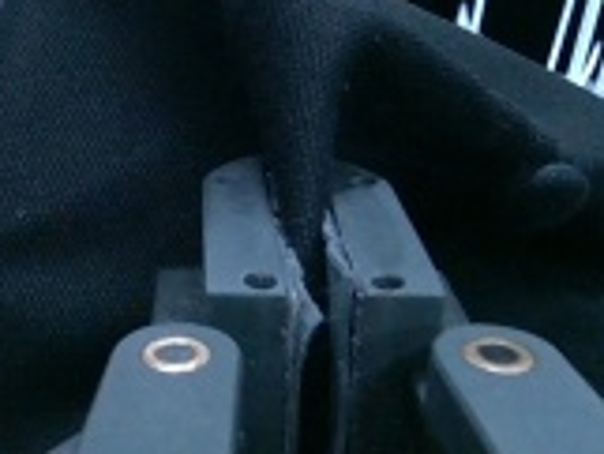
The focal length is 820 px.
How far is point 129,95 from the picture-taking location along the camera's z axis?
0.120 meters

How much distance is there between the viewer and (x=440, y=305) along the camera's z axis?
83 millimetres

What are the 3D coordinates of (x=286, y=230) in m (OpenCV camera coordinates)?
(-0.002, 0.000, 0.097)

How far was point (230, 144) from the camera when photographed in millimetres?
124

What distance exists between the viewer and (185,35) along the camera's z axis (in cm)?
12.1

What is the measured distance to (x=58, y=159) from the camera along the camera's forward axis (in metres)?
0.114

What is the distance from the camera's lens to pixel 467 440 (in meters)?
0.069

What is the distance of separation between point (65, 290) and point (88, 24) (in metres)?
0.040

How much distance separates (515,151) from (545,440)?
0.224ft

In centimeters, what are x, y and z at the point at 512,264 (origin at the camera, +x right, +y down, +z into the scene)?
(3.6, 0.6, 14.6)

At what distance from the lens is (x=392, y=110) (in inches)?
5.07

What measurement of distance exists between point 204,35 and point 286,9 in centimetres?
2.0

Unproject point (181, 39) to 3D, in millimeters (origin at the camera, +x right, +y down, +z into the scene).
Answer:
(-18, -29, 121)

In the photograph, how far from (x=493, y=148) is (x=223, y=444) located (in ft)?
0.257

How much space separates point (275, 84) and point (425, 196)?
4.5 cm

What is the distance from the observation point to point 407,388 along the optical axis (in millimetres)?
85

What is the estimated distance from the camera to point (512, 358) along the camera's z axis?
7.8 cm
